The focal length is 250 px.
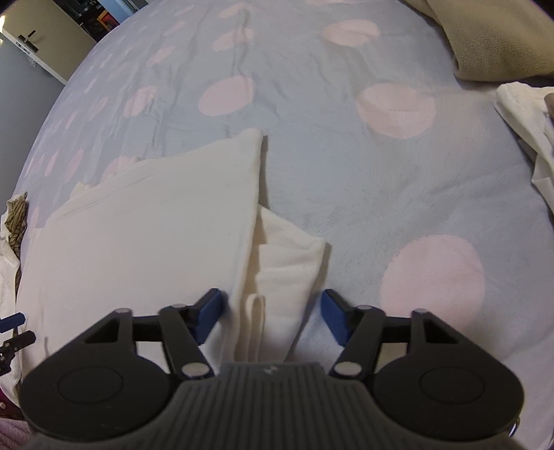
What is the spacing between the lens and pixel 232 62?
0.279 meters

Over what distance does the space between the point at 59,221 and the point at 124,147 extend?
13.2 centimetres

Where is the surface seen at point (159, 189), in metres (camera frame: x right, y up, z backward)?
(-0.101, 0.039, -0.213)

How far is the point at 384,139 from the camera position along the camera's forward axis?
0.576 ft

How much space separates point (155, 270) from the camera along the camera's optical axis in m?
0.177

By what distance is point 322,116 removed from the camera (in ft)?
0.659

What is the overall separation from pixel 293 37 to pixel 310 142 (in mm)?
185

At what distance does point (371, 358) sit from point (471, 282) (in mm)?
116

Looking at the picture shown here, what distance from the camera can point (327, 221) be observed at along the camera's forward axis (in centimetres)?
17.2

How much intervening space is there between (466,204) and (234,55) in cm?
31.8

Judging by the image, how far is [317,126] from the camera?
199 millimetres

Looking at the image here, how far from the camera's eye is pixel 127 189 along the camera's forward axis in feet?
0.727

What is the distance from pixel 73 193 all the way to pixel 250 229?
0.328m

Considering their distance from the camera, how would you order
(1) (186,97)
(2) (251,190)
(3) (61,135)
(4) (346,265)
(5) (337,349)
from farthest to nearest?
(3) (61,135) > (1) (186,97) > (2) (251,190) > (4) (346,265) > (5) (337,349)

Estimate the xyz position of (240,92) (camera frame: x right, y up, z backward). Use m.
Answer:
(-0.036, 0.151, -0.248)

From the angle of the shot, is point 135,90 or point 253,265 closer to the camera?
point 253,265

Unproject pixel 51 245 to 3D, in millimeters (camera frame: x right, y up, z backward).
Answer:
(-294, -15, -250)

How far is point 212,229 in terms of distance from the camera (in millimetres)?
171

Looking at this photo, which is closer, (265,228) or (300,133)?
(265,228)

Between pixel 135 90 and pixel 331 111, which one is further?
pixel 135 90

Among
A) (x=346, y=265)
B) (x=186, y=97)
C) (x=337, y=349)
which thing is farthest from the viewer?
(x=186, y=97)

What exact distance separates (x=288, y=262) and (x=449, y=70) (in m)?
0.243

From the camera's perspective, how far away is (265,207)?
0.614ft
